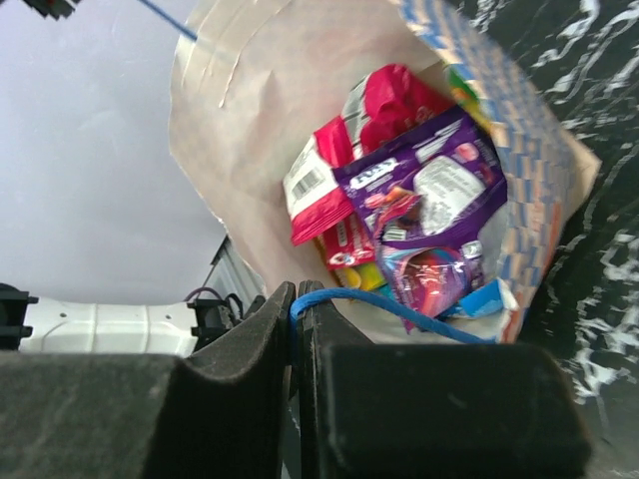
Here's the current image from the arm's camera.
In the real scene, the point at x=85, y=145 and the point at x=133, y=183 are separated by 3.9 in, point to point.
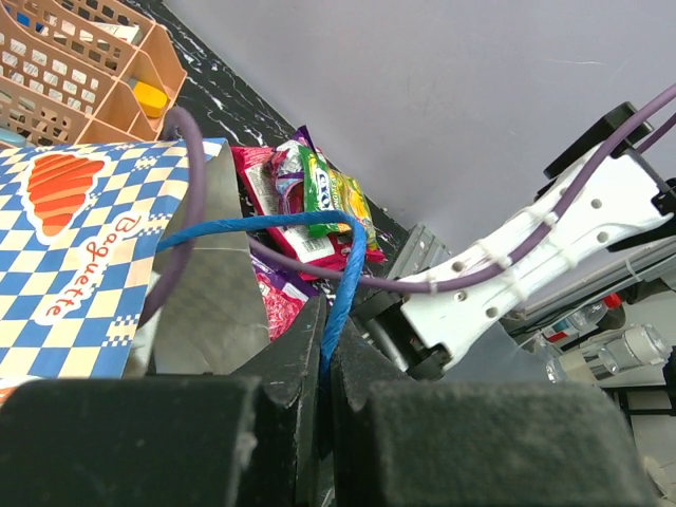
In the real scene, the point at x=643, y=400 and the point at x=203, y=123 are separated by 92.7 in, point to point.
